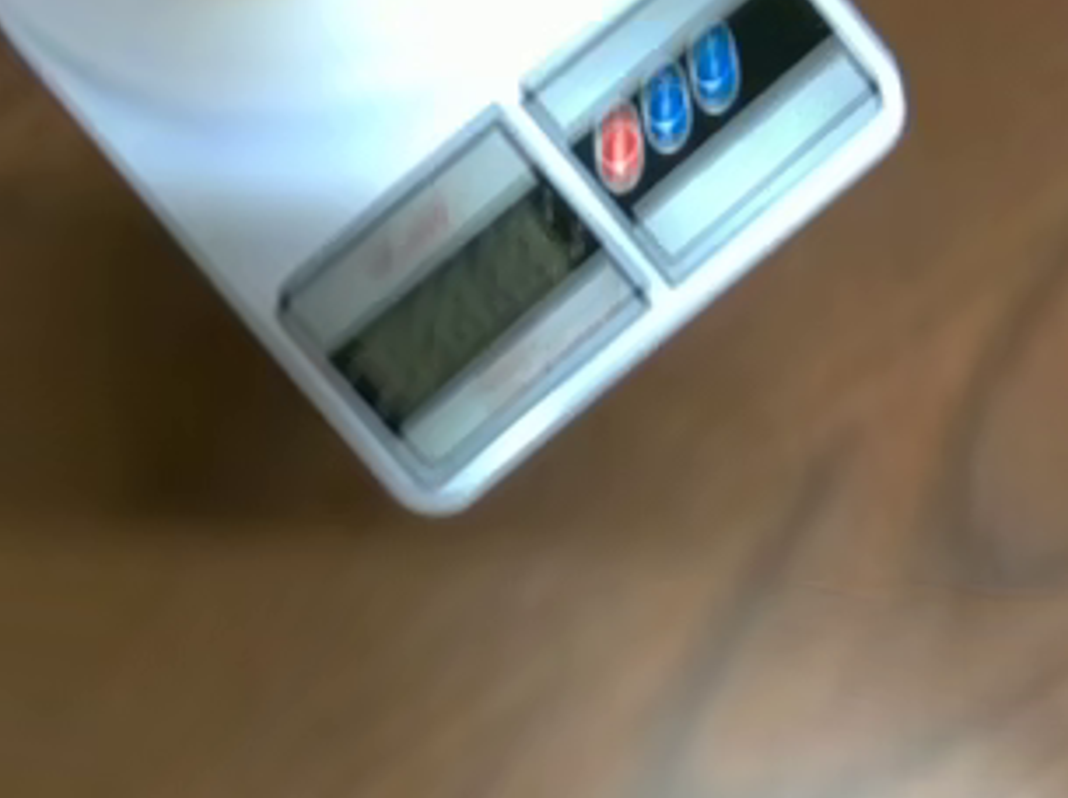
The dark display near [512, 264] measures 0.8 in across.
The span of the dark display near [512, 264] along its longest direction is 2.5 in.
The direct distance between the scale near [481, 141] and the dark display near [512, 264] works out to 1.1 in.
